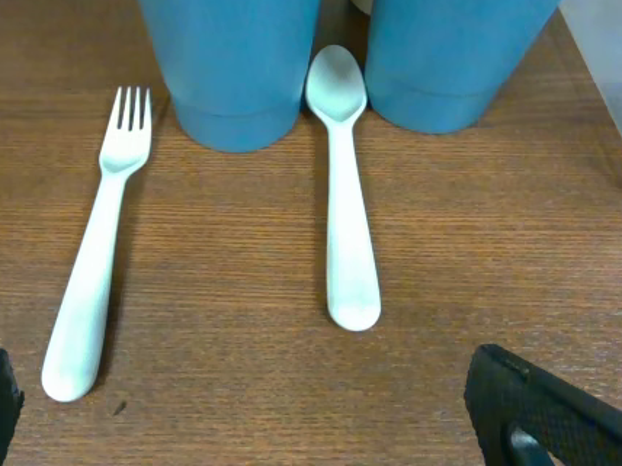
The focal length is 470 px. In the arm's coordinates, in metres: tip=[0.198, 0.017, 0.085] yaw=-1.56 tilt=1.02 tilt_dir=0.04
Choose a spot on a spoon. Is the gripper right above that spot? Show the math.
Spoon: at (337, 100)
Where the gripper would land: (254, 433)
Offset right in the image ≈ 0.046 m
Offset up in the image ≈ 0.163 m
Image right, in the arm's axes = (cos(yaw), sin(yaw)) = (cos(-1.56), sin(-1.56)) = (0.011, -1.000)
Image up, in the arm's axes = (-sin(yaw), cos(yaw)) = (1.000, 0.011)
Move = offset right × image right + offset up × image up = 0.046 × (0.011, -1.000) + 0.163 × (1.000, 0.011) = (0.164, -0.044) m
Target = tip + move = (0.198, 0.017) + (0.164, -0.044) = (0.362, -0.027) m
Distance to move = √(0.164² + (-0.044)²) = 0.170 m
Lined up (within 0.02 m)? 0.170 ≥ 0.02, so no
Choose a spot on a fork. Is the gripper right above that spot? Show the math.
Fork: at (76, 344)
Where the gripper would land: (254, 433)
Offset right in the image ≈ -0.071 m
Offset up in the image ≈ 0.032 m
Image right, in the arm's axes = (cos(yaw), sin(yaw)) = (cos(-1.56), sin(-1.56)) = (0.011, -1.000)
Image up, in the arm's axes = (-sin(yaw), cos(yaw)) = (1.000, 0.011)
Move = offset right × image right + offset up × image up = -0.071 × (0.011, -1.000) + 0.032 × (1.000, 0.011) = (0.031, 0.071) m
Target = tip + move = (0.198, 0.017) + (0.031, 0.071) = (0.229, 0.088) m
Distance to move = √(0.031² + 0.071²) = 0.077 m
Lined up (within 0.02 m)? 0.077 ≥ 0.02, so no
